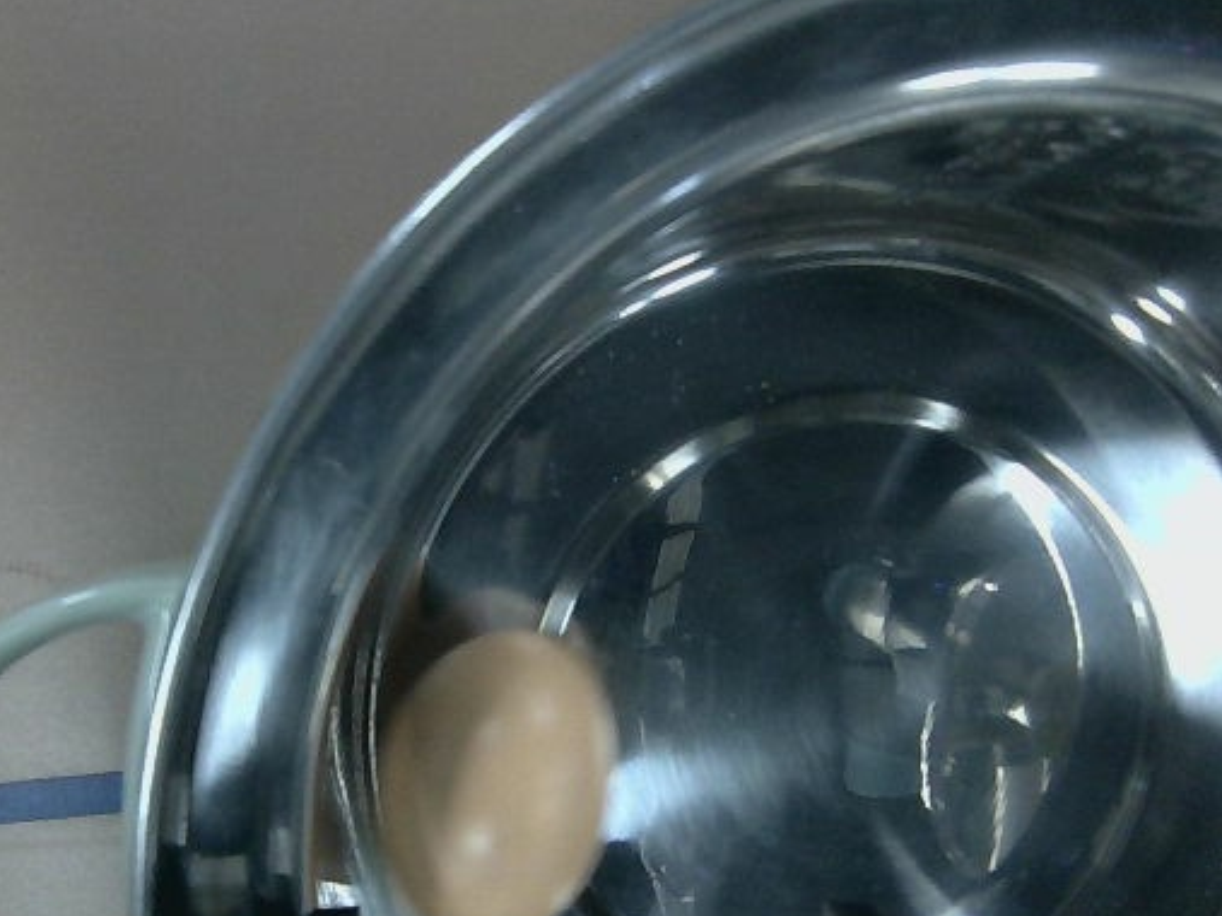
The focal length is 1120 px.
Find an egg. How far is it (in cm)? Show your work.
Pixel: (500, 741)
Edges: (379, 793), (606, 793)
Apparent span = 606 - 379 = 227 px
Physical span: about 4.0 cm
Distance from the camera = focal length * physical span / apparent span = 1120 * 4.0 / 227 = 19.7 cm
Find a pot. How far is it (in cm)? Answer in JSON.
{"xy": [815, 360], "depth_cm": 22.5}
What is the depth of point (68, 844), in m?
0.265
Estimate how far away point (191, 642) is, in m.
0.135
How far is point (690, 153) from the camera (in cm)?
13.5
